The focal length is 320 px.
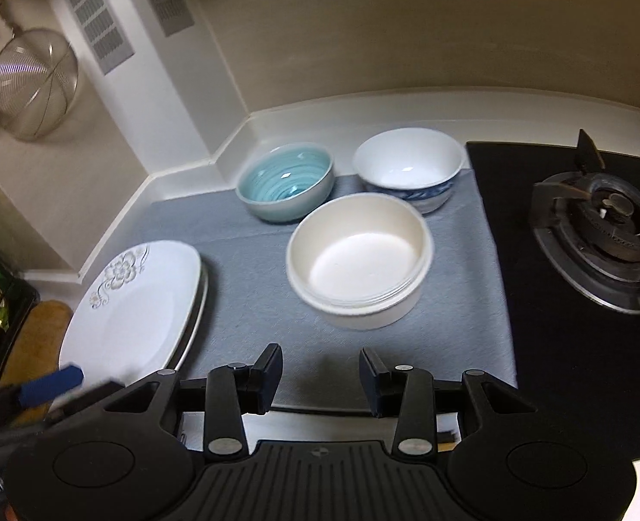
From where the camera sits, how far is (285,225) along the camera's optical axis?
1.263 feet

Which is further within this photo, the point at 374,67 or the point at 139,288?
the point at 374,67

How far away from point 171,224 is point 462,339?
1.360ft

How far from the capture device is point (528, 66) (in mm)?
358

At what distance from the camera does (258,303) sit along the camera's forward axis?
1.050 feet

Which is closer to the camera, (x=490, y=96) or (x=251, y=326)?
(x=251, y=326)

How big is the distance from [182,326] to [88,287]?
0.818ft

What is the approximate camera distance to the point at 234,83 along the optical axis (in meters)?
0.499

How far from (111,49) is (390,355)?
527mm

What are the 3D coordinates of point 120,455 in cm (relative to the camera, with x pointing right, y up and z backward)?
(-3.8, -3.6, -4.4)

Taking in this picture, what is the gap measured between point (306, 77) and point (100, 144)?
351 mm

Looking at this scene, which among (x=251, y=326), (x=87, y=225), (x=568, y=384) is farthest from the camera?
(x=87, y=225)

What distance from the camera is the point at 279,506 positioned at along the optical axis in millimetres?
39

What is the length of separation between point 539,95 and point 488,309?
1.310 ft

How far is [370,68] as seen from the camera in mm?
443

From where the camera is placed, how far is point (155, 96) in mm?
384

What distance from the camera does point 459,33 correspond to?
359 mm

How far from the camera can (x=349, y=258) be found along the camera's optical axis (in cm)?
32.1

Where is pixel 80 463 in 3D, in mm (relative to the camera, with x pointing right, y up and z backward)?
(-44, -36, -38)

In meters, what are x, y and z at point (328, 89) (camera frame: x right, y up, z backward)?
(0.014, 0.285, -0.487)

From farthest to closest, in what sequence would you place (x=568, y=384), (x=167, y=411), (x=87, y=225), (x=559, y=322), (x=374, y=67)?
1. (x=374, y=67)
2. (x=87, y=225)
3. (x=559, y=322)
4. (x=568, y=384)
5. (x=167, y=411)

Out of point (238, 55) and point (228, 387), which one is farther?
point (238, 55)

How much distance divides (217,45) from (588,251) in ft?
1.954
